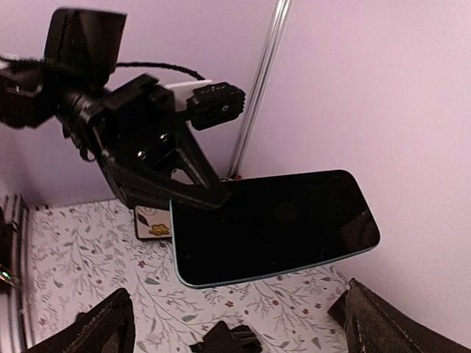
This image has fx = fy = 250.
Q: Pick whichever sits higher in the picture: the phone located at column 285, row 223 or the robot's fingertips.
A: The phone located at column 285, row 223.
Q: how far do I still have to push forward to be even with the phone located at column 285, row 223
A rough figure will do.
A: About 63 mm.
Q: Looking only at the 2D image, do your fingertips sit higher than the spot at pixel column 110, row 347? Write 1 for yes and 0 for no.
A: 1.
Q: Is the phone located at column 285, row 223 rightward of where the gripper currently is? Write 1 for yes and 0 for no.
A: 1
